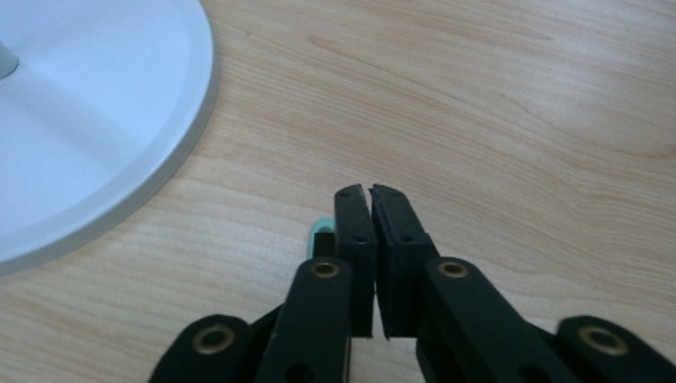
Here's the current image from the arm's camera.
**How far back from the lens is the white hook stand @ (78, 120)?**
Around 16.5 cm.

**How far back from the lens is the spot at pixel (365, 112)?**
Around 18.7 cm.

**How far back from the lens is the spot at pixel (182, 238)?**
Around 15.4 cm.

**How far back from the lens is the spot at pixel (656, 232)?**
Around 16.7 cm.

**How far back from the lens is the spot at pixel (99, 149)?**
Around 16.0 cm.

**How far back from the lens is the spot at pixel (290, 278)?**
Around 15.0 cm.

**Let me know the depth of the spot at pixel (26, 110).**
Around 16.5 cm.

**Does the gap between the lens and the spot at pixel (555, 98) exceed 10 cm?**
Yes.

